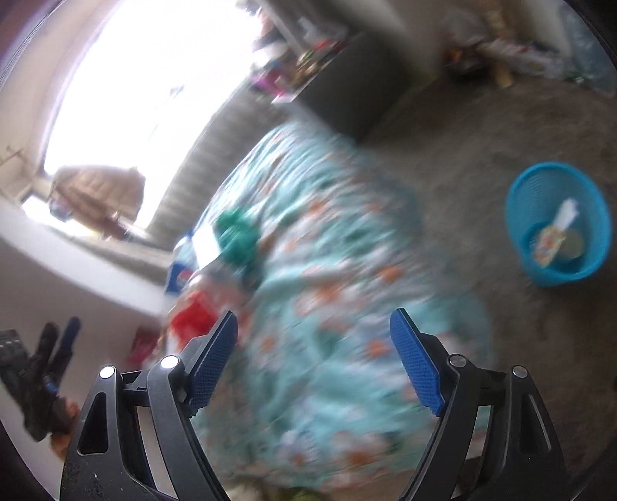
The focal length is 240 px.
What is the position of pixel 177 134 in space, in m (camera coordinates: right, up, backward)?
(-1.314, 1.135, -1.777)

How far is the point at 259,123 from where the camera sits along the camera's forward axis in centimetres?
203.4

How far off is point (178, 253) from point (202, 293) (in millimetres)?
274

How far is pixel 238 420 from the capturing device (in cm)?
24.7

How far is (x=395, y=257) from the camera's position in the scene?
199 mm

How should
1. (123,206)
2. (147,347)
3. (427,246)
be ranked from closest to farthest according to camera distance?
(427,246), (147,347), (123,206)

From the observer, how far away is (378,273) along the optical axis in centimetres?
20.0

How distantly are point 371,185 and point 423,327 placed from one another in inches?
6.97

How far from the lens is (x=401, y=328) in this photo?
0.328 ft

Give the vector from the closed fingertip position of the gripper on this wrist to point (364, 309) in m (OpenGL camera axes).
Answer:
(0.041, -0.011, -0.067)

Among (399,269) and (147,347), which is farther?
(147,347)

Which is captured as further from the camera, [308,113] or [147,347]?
[147,347]

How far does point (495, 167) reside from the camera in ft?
1.874

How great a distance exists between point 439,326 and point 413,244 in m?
0.078

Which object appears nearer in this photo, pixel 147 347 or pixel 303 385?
pixel 303 385

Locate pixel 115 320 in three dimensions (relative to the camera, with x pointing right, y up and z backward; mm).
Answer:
(-1217, -411, -1025)

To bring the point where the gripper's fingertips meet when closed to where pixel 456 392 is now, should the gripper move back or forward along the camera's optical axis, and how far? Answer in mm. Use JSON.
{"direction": "back", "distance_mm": 75}

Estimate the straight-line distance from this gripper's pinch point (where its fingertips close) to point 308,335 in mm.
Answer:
106

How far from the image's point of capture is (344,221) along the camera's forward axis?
242mm

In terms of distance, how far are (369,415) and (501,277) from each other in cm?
56.1

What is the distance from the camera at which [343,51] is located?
2.538ft

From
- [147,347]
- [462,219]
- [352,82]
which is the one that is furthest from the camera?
[147,347]

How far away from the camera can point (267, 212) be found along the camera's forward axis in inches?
13.78

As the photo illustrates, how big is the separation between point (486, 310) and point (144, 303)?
5.464ft

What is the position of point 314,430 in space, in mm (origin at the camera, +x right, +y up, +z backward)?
(0, -172, -184)

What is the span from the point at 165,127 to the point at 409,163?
215.1cm

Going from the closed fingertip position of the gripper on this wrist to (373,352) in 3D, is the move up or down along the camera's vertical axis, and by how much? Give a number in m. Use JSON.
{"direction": "down", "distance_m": 0.045}
